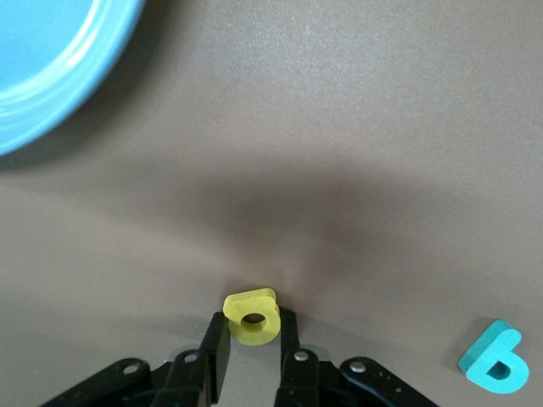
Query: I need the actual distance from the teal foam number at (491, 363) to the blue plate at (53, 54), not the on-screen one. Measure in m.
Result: 0.22
